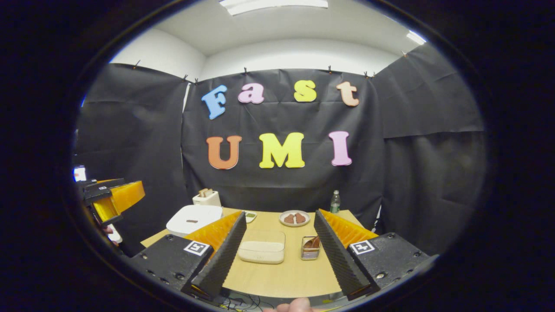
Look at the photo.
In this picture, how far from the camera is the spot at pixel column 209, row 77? 46.8 in
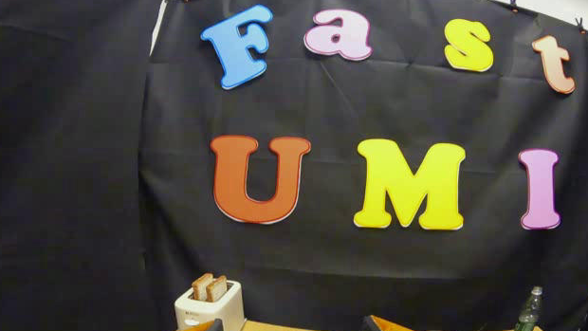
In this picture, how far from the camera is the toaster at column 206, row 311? 21.8 in
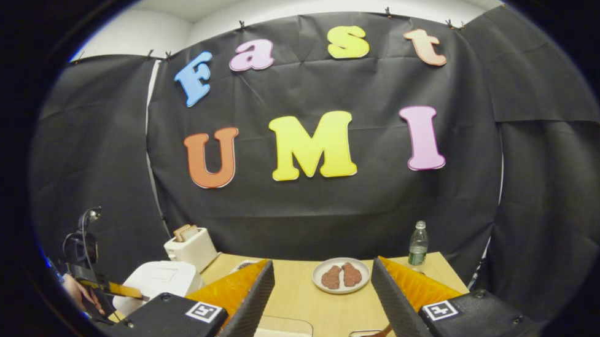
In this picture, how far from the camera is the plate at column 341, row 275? 22.6 in
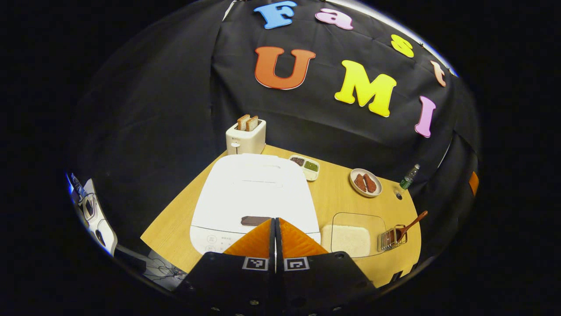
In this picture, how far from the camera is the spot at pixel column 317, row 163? 25.3 in
